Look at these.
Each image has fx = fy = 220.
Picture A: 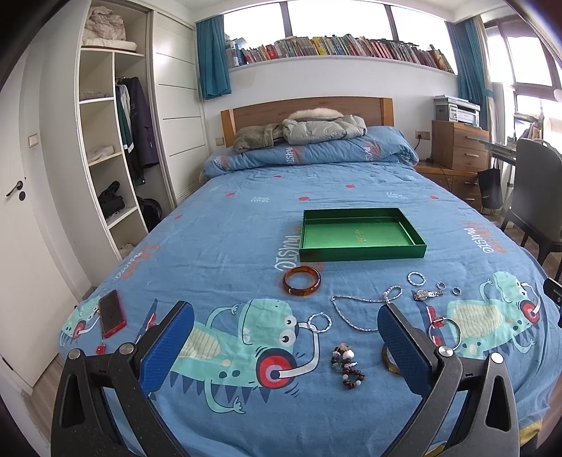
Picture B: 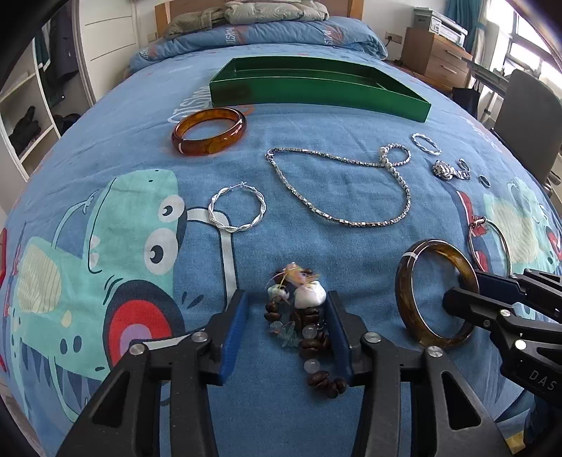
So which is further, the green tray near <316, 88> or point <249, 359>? the green tray near <316, 88>
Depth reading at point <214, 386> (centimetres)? 9 centimeters
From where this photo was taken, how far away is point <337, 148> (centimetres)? 18 centimeters
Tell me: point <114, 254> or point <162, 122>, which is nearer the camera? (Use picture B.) point <114, 254>
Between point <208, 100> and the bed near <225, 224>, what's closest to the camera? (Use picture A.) the bed near <225, 224>
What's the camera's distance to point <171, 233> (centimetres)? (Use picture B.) 13 centimeters
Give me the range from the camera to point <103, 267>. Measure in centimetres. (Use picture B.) 12 centimeters
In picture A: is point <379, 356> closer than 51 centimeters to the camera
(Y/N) Y
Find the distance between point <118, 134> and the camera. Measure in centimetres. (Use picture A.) 91 centimeters
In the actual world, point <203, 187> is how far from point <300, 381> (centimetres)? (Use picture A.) 127 centimeters
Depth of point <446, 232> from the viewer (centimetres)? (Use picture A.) 51 centimeters
